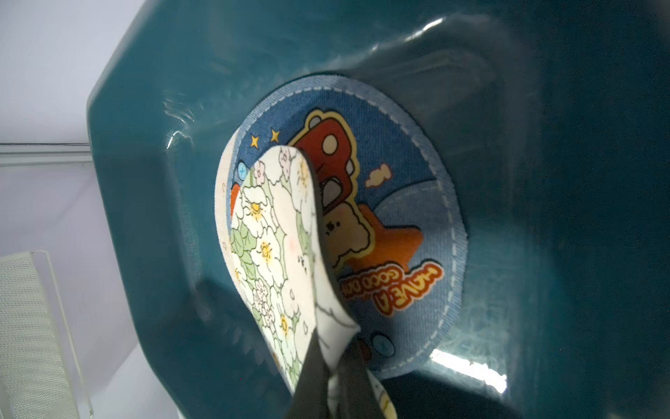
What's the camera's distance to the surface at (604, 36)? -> Maybe 6.6 cm.
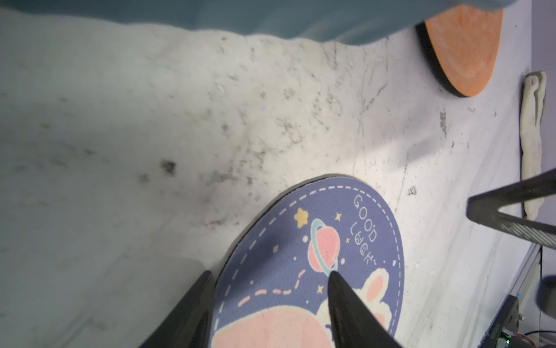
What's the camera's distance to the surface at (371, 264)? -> Maybe 15.0 cm.
